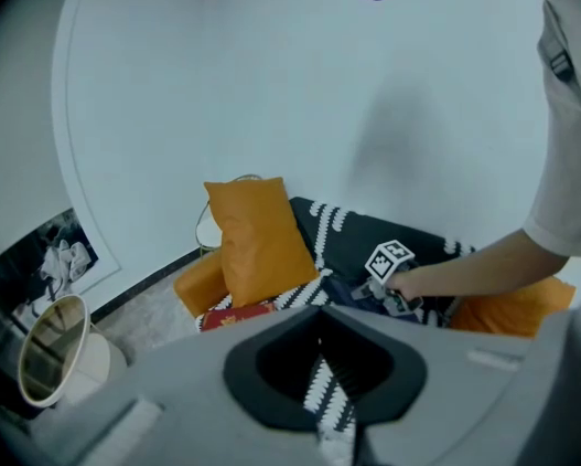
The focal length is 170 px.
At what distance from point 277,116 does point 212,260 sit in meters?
0.786

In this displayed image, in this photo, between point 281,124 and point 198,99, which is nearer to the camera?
point 281,124

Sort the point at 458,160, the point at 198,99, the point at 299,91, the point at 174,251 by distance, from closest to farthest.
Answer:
the point at 458,160, the point at 299,91, the point at 198,99, the point at 174,251

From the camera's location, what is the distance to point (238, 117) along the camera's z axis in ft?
3.100

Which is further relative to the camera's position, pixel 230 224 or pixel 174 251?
pixel 174 251

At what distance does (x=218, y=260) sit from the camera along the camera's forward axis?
66.3cm

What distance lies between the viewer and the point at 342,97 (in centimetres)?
56.3

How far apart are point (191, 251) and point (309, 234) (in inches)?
58.61

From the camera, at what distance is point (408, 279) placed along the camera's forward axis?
32.2cm

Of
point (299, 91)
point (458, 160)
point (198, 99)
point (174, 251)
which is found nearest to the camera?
point (458, 160)

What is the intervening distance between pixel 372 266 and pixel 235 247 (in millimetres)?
486

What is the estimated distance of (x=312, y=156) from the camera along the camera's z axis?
0.753 metres

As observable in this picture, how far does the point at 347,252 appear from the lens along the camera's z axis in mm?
681

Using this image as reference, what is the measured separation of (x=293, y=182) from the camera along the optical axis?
877 mm

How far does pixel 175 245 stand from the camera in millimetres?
1565

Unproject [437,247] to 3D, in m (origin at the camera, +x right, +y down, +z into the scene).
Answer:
(0.514, 0.059, 0.457)

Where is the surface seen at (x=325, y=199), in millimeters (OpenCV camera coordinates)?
(172, -166, 792)

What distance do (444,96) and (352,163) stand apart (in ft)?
1.524

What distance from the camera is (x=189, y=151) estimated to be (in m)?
1.306

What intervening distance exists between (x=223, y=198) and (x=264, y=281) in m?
0.369

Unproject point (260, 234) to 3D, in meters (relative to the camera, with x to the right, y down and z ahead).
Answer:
(-0.117, 0.007, 0.652)

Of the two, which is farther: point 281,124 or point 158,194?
point 158,194

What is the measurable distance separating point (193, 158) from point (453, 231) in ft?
6.197
